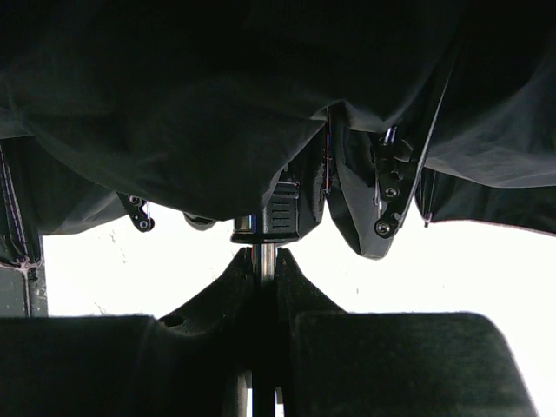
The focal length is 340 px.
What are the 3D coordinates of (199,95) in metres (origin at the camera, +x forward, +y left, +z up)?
(0.091, 0.022, 0.031)

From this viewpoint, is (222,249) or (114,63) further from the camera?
(222,249)

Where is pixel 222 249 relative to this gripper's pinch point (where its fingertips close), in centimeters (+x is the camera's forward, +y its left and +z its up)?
(46.0, 9.6, -5.1)

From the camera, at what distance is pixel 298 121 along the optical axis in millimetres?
97

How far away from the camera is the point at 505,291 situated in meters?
0.601

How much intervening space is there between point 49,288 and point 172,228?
204 mm

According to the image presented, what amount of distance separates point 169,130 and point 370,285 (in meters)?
0.627

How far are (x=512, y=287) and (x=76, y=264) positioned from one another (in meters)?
0.730

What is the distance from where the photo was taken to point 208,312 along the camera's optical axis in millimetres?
79

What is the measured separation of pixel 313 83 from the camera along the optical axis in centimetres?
9.4

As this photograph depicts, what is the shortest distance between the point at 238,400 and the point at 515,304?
0.674m

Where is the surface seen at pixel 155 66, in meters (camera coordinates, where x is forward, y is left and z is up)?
(0.091, 0.033, 0.039)

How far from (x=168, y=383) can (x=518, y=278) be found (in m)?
0.688

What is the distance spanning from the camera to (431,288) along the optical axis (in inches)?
27.49

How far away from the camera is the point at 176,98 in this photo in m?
0.091

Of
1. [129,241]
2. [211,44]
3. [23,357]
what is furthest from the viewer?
[129,241]

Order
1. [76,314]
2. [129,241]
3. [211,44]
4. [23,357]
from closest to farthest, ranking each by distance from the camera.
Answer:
1. [23,357]
2. [211,44]
3. [76,314]
4. [129,241]

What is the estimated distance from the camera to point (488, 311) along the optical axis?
2.100ft

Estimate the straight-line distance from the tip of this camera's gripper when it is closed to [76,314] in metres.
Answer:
0.491

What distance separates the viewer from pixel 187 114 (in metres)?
0.093

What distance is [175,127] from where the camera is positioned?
9.5cm

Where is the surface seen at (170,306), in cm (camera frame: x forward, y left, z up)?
(55.2, 17.8, -15.6)

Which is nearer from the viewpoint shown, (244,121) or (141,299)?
(244,121)

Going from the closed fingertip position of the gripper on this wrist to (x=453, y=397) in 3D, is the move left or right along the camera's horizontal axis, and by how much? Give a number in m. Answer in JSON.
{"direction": "right", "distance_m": 0.021}

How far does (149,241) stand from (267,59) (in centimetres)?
54.3

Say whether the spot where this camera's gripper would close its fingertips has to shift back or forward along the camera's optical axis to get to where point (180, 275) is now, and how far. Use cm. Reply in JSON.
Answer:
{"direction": "forward", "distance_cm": 42.4}

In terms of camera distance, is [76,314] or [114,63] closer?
[114,63]
